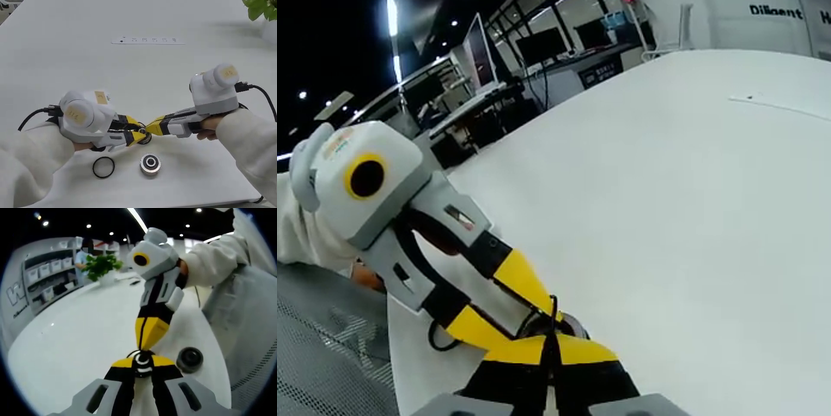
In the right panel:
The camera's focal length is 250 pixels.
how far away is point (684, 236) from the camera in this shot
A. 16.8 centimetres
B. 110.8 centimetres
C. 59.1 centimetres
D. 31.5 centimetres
A

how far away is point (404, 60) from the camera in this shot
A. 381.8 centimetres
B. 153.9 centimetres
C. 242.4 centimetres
A

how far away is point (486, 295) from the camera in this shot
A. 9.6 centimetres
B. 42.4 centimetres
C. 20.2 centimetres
C

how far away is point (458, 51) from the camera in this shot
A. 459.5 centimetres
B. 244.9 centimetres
A

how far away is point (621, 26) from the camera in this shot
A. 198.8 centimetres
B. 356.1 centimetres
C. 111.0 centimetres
A

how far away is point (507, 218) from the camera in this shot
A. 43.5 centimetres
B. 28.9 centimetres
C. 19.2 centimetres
B

